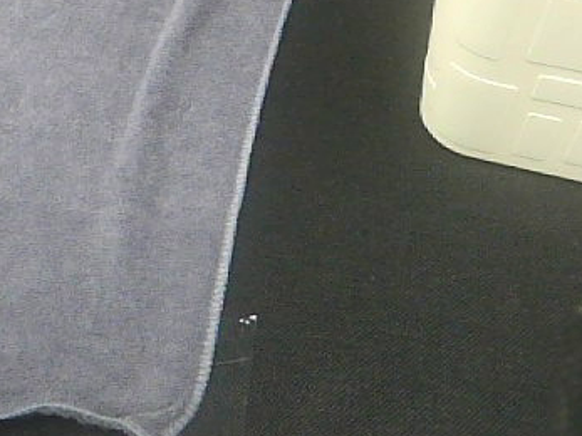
In this image, the depth of the point at (242,84) is roughly four hundred seventy-seven millimetres.
The vector from the point at (109,192) to the point at (108,106) has a length of sixty millimetres.
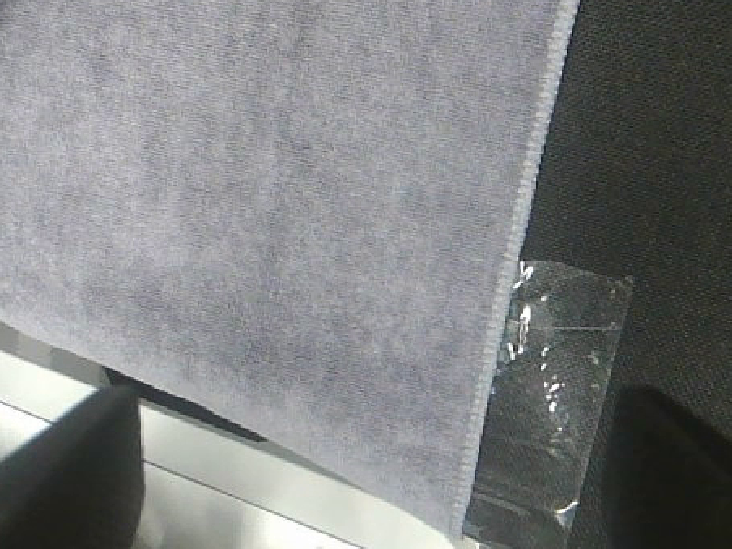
In this image, the depth of the point at (269,292) is roughly three hundred thirty millimetres.
The vector from the point at (269,292) to the point at (250,470) has a length of three hundred millimetres.
